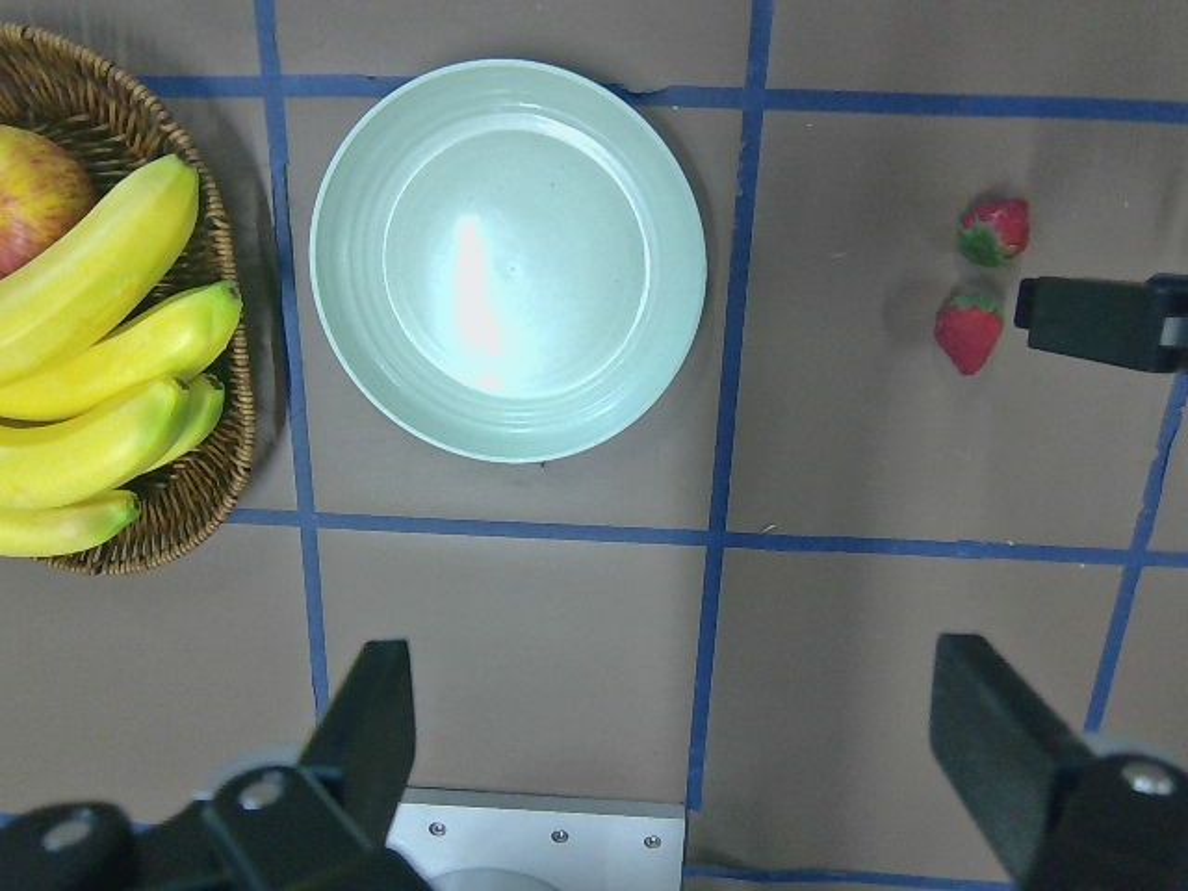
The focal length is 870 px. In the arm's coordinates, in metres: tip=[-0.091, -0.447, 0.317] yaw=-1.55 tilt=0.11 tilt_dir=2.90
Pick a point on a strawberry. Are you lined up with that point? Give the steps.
Strawberry: at (968, 329)
Going straight down, the gripper lands at: (659, 338)
Error right in the picture ≈ 0.153 m
Error up in the picture ≈ 0.003 m
Picture right, in the arm's axes = (cos(yaw), sin(yaw)) = (cos(-1.55), sin(-1.55)) = (0.021, -1.000)
Picture up, in the arm's axes = (-sin(yaw), cos(yaw)) = (1.000, 0.021)
Move = error right · picture right + error up · picture up = 0.153 · (0.021, -1.000) + 0.003 · (1.000, 0.021) = (0.006, -0.153) m
New position = tip + move = (-0.091, -0.447) + (0.006, -0.153) = (-0.085, -0.600) m
Distance to move = √(0.006² + (-0.153)²) = 0.153 m
Lined up (within 0.02 m)? 0.153 ≥ 0.02, so no
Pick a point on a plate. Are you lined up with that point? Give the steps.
Plate: at (509, 240)
Going straight down, the gripper lands at: (659, 338)
Error right in the picture ≈ -0.076 m
Error up in the picture ≈ 0.050 m
Picture right, in the arm's axes = (cos(yaw), sin(yaw)) = (cos(-1.55), sin(-1.55)) = (0.021, -1.000)
Picture up, in the arm's axes = (-sin(yaw), cos(yaw)) = (1.000, 0.021)
Move = error right · picture right + error up · picture up = -0.076 · (0.021, -1.000) + 0.050 · (1.000, 0.021) = (0.048, 0.077) m
New position = tip + move = (-0.091, -0.447) + (0.048, 0.077) = (-0.043, -0.370) m
Distance to move = √(0.048² + 0.077²) = 0.091 m
Lined up (within 0.02 m)? 0.091 ≥ 0.02, so no
